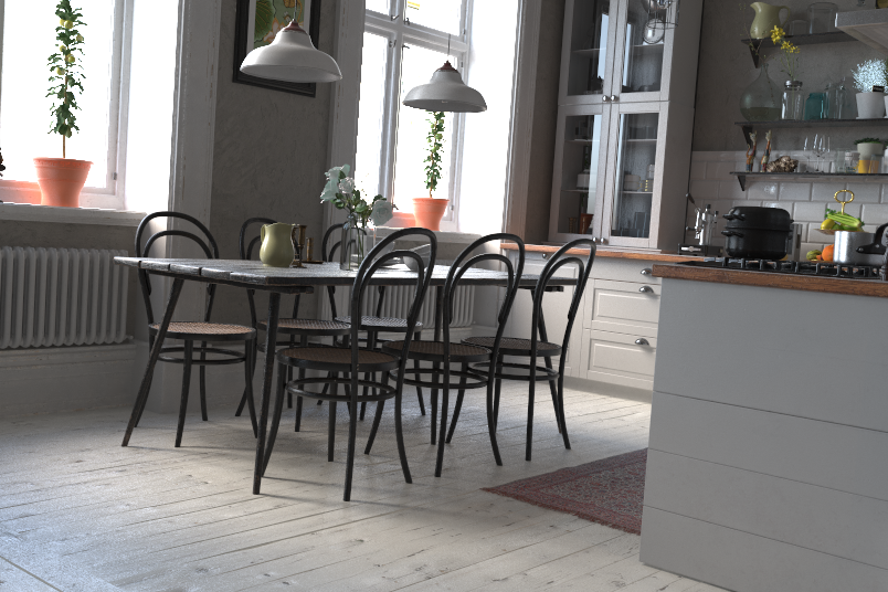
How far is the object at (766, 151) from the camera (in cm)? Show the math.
Edge pixels: (770, 130), (762, 172)
Real size ≈ 25.5 cm
Size in pixels = √((770 - 762)² + (172 - 130)²) = 43 px
Focal length ≈ 980 px
Depth = focal length · real size / size in pixels = 980 · 25.5 / 43 = 581.2 cm
